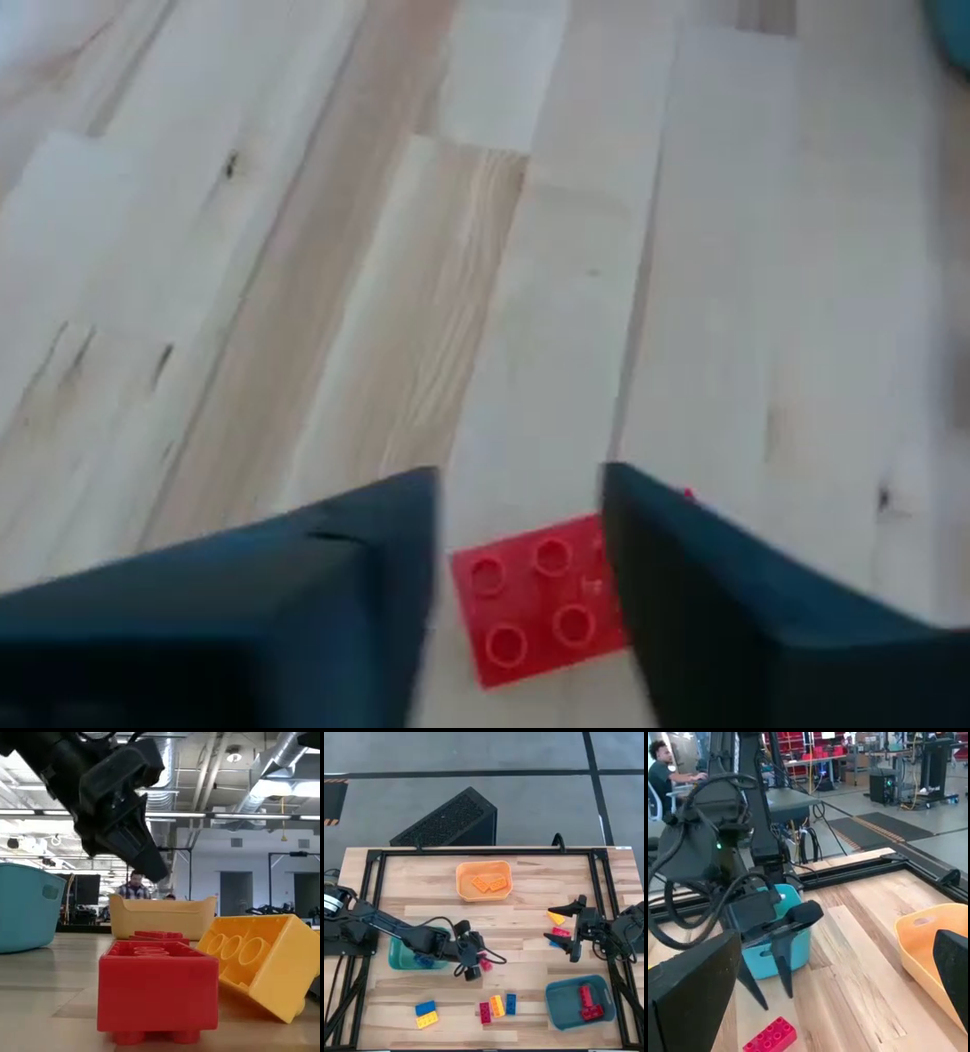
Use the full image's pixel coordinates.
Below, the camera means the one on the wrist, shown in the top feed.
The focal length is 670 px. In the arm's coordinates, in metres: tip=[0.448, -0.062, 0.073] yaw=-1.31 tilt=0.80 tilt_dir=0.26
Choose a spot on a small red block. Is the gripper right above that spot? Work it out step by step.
Small red block: at (540, 600)
Where the gripper would land: (503, 561)
Offset right in the image ≈ 0.009 m
Offset up in the image ≈ -0.009 m
Image right, in the arm's axes = (cos(yaw), sin(yaw)) = (cos(-1.31), sin(-1.31)) = (0.258, -0.966)
Image up, in the arm's axes = (-sin(yaw), cos(yaw)) = (0.966, 0.258)
Move = offset right * image right + offset up * image up = 0.009 * (0.258, -0.966) + (-0.009) * (0.966, 0.258) = (-0.006, -0.011) m
Goal = tip + move = (0.448, -0.062) + (-0.006, -0.011) = (0.442, -0.073) m
Distance to move = sqrt((-0.006)^2 + (-0.011)^2) = 0.013 m
Lined up (within 0.02 m)? 0.013 < 0.02, so yes
